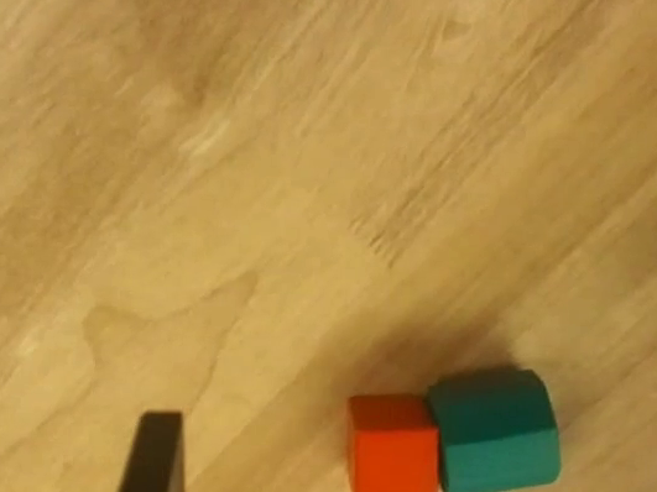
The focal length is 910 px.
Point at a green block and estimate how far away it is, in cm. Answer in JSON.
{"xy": [490, 406], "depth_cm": 30.4}
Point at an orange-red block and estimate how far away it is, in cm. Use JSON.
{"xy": [391, 427], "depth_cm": 30.2}
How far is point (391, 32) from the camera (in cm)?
29.5
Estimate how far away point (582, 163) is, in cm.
30.7
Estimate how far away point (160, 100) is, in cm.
30.3
